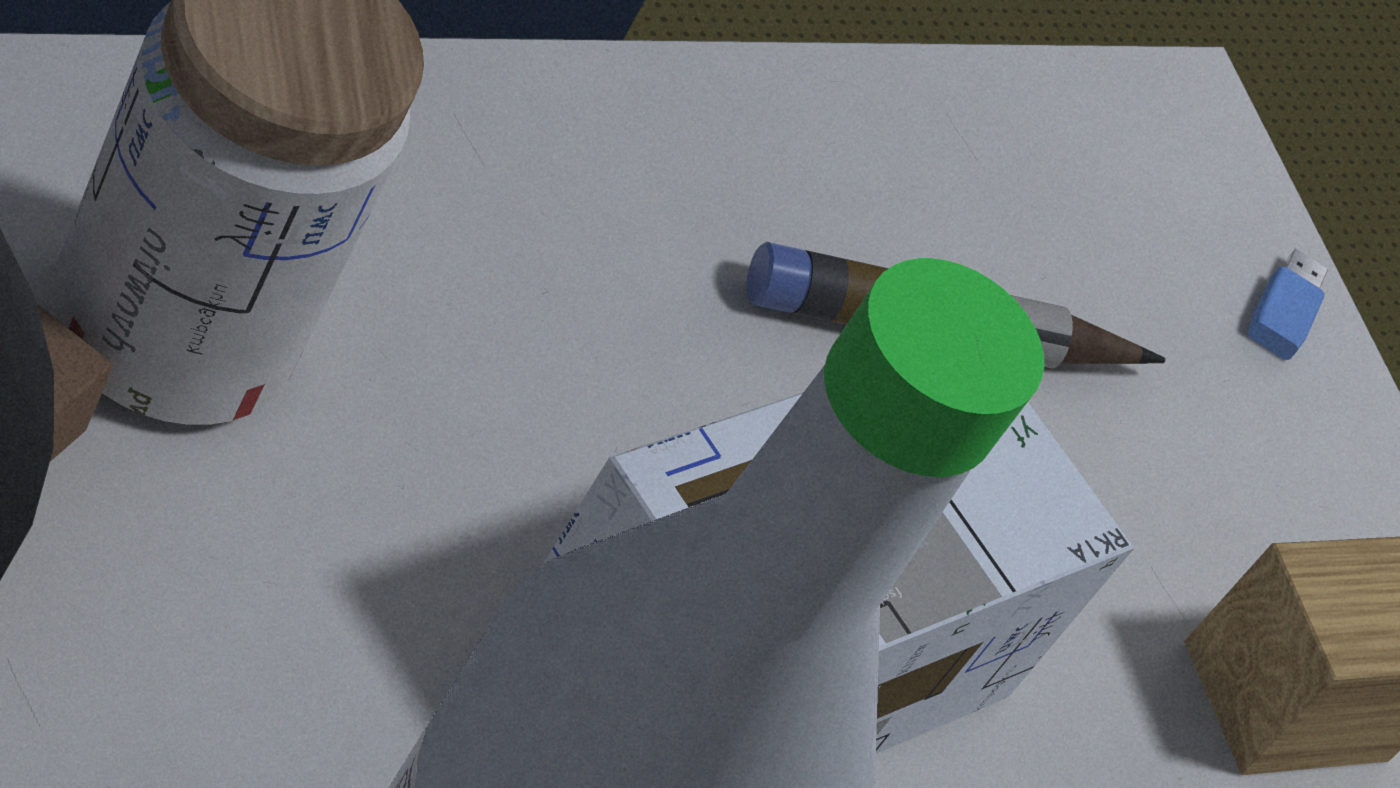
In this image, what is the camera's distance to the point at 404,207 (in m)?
0.915

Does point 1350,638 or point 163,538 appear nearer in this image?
point 163,538

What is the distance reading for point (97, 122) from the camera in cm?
89.2

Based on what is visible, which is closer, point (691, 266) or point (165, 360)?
point (165, 360)

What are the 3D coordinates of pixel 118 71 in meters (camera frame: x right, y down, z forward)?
(-0.154, -0.086, 0.905)

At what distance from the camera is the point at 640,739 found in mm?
574

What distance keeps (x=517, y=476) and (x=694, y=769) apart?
308 millimetres

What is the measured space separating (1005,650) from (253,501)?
19.0 cm

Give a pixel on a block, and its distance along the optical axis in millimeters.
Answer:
(1307, 656), 882 millimeters

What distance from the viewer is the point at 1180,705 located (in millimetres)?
915

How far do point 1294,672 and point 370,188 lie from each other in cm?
27.8

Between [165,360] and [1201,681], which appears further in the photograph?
[1201,681]

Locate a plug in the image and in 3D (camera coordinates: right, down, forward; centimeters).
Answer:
(1289, 305), at (17.6, -2.6, 101.7)

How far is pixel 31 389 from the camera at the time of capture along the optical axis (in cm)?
37.7

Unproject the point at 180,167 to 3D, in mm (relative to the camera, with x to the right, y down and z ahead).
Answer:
(-118, -51, 772)

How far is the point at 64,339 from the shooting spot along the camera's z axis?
2.652 feet

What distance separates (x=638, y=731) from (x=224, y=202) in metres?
0.244

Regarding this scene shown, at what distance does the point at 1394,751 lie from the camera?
926 millimetres

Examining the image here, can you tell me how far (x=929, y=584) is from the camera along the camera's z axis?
80.7 centimetres
